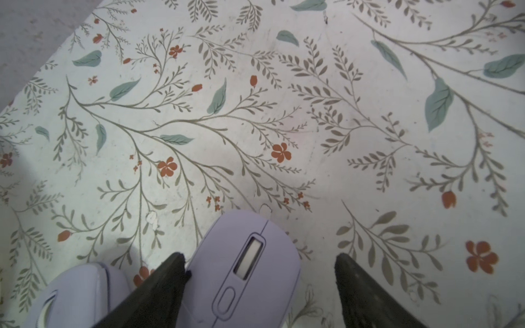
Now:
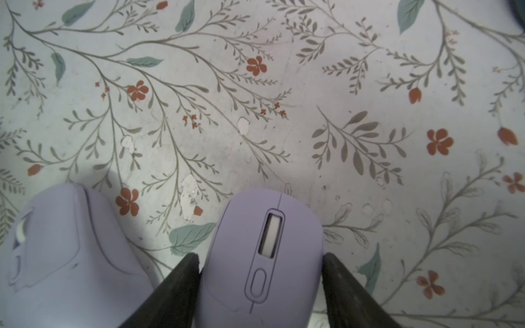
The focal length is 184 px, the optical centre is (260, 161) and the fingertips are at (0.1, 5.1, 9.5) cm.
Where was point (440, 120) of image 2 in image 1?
[480, 230]
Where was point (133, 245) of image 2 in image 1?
out of view
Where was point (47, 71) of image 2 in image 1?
[90, 140]
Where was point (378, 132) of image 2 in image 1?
[409, 237]
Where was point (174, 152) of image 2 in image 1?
[195, 234]
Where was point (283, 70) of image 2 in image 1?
[307, 159]
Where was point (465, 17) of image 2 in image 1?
[500, 120]
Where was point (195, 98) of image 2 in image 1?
[220, 180]
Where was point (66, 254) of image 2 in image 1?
out of view
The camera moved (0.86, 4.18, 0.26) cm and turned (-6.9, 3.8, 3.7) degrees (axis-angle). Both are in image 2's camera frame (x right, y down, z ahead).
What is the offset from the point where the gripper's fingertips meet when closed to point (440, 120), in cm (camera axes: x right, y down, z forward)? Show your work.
In image 1: (480, 230)
Lens distortion: small, but non-square pixels can throw off triangulation
Depth by eye ≈ 12.0 cm
Right of the camera ≈ 11.8 cm
Down from the camera ≈ -2.5 cm
From the fingertips = (right, down, depth) − fingertips = (11.8, -2.5, 12.0) − (0.1, 5.1, 9.5) = (11.7, -7.6, 2.5) cm
Between the fingers? no
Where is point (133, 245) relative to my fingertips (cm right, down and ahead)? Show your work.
In image 1: out of view, so can't triangulate
Depth by eye ≈ 12.4 cm
Right of the camera ≈ -8.6 cm
Down from the camera ≈ 5.3 cm
From the fingertips = (right, down, depth) − fingertips = (-8.6, 5.3, 12.4) − (0.1, 5.1, 9.5) = (-8.7, 0.2, 2.9) cm
Between the fingers? no
